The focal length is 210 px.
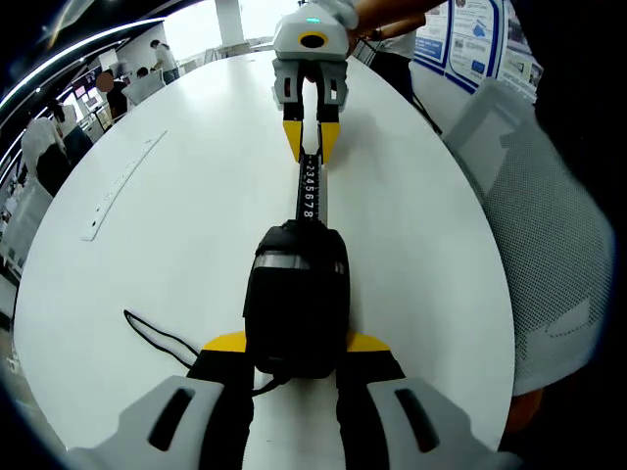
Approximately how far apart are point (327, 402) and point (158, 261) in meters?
0.205

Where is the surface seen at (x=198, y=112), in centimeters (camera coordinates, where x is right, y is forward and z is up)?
(-26.3, 38.7, 31.5)

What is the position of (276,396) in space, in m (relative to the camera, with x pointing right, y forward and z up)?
(-0.021, 0.118, -0.113)

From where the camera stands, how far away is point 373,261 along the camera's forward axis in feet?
0.573

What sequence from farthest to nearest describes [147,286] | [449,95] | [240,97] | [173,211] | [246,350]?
[449,95]
[240,97]
[173,211]
[147,286]
[246,350]

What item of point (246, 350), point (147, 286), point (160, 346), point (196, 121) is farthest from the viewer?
point (196, 121)

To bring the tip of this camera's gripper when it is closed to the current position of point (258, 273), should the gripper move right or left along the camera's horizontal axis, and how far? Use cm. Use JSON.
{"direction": "left", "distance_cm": 2.3}

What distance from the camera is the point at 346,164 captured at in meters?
0.245

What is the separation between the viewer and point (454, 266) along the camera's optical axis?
16.8 centimetres

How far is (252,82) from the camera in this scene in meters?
0.495

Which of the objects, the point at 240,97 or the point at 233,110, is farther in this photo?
the point at 240,97

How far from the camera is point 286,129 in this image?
201 mm

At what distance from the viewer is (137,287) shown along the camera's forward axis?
0.528 feet

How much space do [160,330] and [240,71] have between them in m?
0.956

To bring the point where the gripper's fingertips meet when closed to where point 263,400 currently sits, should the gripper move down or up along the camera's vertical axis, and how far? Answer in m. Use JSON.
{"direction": "down", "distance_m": 0.059}

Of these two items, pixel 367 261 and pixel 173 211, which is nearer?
pixel 367 261

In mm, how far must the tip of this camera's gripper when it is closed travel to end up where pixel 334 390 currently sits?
53

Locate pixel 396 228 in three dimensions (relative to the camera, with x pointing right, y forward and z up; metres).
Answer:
(0.091, 0.193, 0.012)

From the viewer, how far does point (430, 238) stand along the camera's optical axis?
0.186 m

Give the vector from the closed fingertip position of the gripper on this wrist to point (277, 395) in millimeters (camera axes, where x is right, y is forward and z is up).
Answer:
(-24, 3, -54)

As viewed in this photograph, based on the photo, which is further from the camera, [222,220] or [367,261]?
[222,220]

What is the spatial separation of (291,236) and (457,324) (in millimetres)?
170

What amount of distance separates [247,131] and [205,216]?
0.593 ft

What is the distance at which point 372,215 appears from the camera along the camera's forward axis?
0.201 metres

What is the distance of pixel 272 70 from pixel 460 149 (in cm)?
70.0

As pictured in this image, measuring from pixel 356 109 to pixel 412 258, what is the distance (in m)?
0.327

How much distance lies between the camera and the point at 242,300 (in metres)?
0.159
